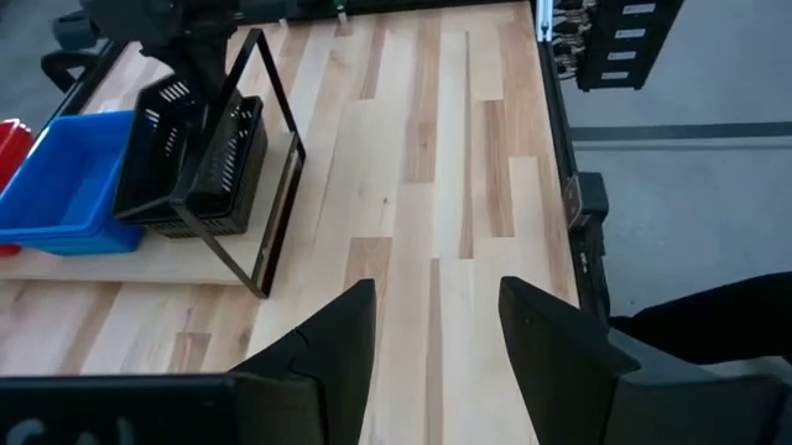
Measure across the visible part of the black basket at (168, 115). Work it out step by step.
Physical span ≈ 12.5 cm
Opposite edges: (129, 146), (257, 178)
Span in pixels = √((257 − 129)² + (178 − 146)²) = 132 px
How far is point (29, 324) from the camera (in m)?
0.444
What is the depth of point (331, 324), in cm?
7.6
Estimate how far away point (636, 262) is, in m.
1.235
